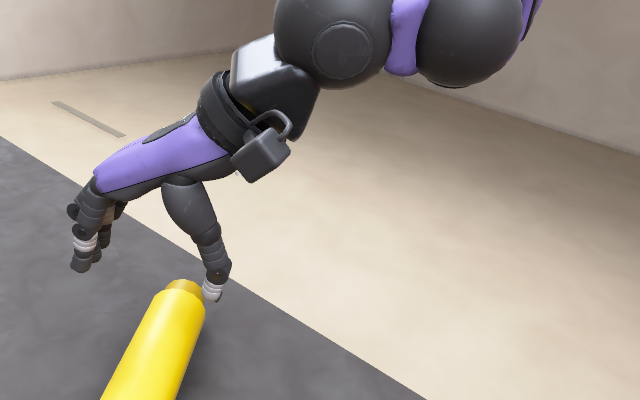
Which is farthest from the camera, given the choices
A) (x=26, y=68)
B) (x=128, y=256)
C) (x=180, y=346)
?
(x=26, y=68)

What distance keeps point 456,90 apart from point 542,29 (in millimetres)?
791

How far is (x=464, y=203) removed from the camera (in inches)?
105.28

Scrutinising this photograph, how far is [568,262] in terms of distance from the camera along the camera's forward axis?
2.31 m

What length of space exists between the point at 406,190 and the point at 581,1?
84.84 inches

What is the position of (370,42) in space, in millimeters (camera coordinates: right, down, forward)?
(28, -88, 297)

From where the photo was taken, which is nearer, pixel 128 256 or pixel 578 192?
pixel 128 256

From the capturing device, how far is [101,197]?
372 mm

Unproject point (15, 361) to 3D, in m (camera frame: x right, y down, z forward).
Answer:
(-0.258, 0.137, 0.452)

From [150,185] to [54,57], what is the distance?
139.24 inches

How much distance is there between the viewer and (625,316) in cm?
201.9

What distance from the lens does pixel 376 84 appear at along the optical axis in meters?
4.42

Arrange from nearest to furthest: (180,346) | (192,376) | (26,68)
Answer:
(180,346)
(192,376)
(26,68)

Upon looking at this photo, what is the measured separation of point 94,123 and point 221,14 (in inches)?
77.93

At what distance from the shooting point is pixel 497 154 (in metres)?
3.38

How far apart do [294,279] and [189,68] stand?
8.573 feet

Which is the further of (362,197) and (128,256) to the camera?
(362,197)

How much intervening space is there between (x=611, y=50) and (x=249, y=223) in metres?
2.97

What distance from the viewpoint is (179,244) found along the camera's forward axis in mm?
1989

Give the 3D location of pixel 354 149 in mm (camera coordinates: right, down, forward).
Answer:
(200, -292, 3085)

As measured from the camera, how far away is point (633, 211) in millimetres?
2910

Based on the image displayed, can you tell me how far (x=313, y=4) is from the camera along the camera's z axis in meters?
0.29
